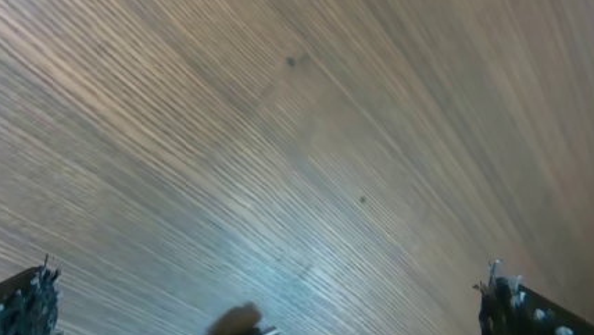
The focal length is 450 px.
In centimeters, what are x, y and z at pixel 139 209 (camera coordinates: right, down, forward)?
(-7.8, 2.0, 22.1)

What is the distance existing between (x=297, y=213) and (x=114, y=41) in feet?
0.468

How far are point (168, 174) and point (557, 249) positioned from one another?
41.6cm

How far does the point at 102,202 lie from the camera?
0.210 m

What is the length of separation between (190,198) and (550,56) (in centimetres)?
31.8

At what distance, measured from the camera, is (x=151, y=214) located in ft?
0.737

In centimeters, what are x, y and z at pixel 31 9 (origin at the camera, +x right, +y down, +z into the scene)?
(-10.7, -6.4, 17.2)

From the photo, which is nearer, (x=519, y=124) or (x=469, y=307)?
(x=519, y=124)

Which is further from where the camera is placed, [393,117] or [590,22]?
[590,22]

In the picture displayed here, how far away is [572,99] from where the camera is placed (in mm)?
410

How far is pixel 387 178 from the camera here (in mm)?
309

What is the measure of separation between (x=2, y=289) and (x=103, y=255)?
0.481ft

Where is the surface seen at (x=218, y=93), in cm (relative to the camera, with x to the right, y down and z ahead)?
(-4.0, -3.8, 22.6)

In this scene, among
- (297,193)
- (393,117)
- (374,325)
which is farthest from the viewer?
(374,325)

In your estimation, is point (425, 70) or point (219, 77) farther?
point (425, 70)

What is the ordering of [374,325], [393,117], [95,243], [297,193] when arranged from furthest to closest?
[374,325] > [393,117] > [297,193] > [95,243]

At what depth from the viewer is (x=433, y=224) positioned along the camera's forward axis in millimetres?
350

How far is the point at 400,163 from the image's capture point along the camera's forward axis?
1.023 ft

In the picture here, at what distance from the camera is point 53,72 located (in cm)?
18.3

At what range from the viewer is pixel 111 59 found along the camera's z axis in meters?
0.194

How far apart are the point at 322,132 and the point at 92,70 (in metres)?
0.133

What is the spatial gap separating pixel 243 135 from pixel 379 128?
9.8 cm

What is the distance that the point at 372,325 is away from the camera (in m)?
0.343
